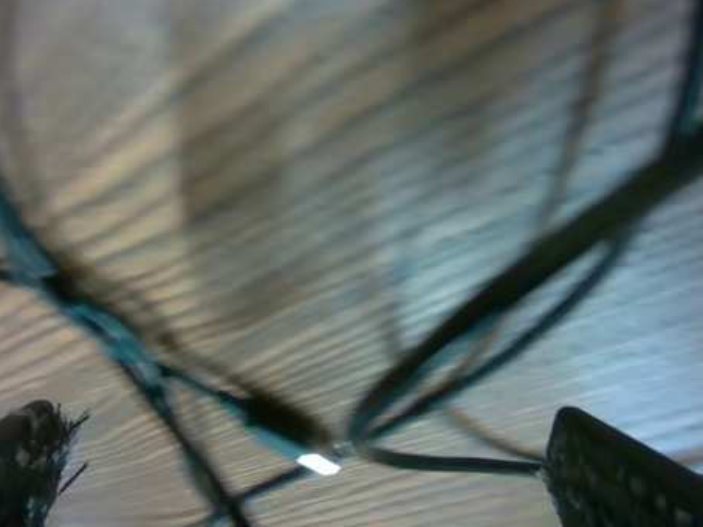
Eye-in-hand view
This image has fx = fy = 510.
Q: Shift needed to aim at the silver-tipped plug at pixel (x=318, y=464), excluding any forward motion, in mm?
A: right 1, down 91
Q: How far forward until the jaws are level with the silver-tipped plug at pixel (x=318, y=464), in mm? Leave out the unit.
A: 74
